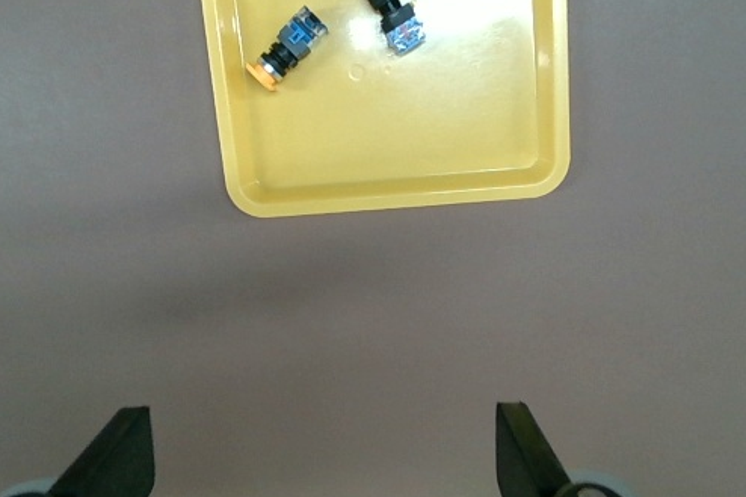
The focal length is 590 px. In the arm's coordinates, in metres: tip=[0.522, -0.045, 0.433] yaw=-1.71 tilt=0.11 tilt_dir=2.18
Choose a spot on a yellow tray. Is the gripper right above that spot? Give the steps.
Yellow tray: at (458, 120)
Spot straight below the gripper: (382, 179)
Gap right in the picture ≈ 0.076 m
Gap up in the picture ≈ 0.058 m
Picture right, in the arm's axes = (cos(yaw), sin(yaw)) = (cos(-1.71), sin(-1.71)) = (-0.139, -0.990)
Picture up, in the arm's axes = (-sin(yaw), cos(yaw)) = (0.990, -0.139)
Move = gap right · picture right + gap up · picture up = 0.076 · (-0.139, -0.990) + 0.058 · (0.990, -0.139) = (0.047, -0.083) m
Goal = tip + move = (0.522, -0.045) + (0.047, -0.083) = (0.569, -0.128) m
Length of the move = √(0.047² + (-0.083)²) = 0.095 m
Lined up (within 0.02 m)? 0.095 ≥ 0.02, so no
